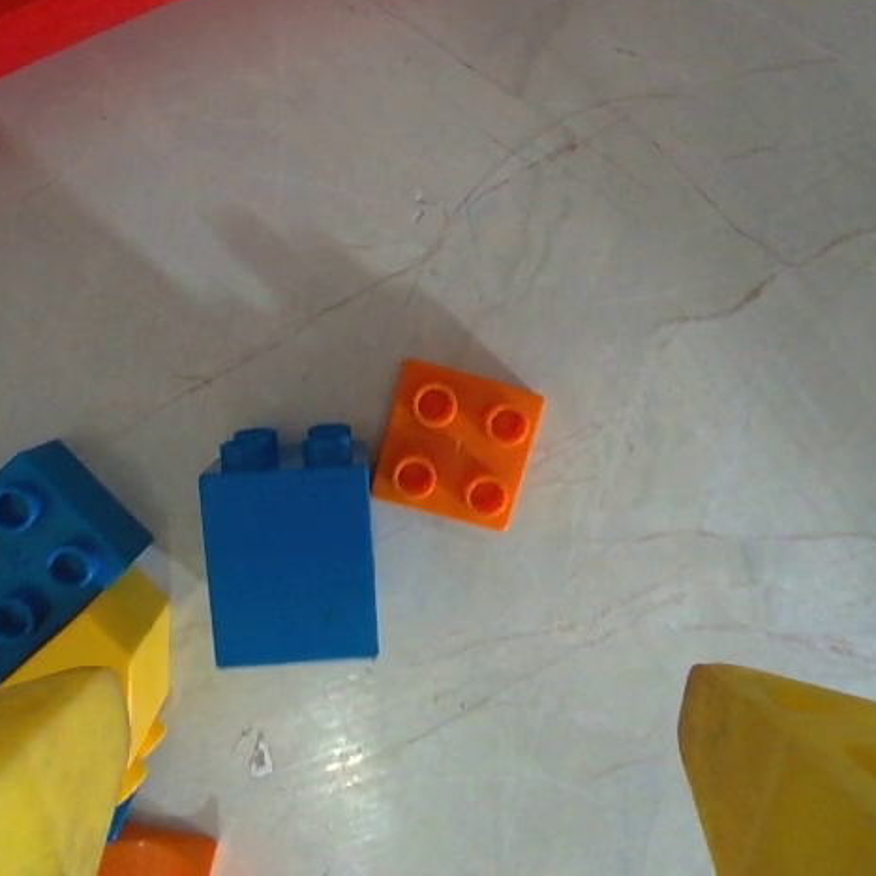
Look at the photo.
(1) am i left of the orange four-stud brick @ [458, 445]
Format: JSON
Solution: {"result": true}
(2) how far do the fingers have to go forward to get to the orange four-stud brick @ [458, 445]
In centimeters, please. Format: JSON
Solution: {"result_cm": 7.4}
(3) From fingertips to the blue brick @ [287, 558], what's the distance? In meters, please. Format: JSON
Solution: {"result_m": 0.053}
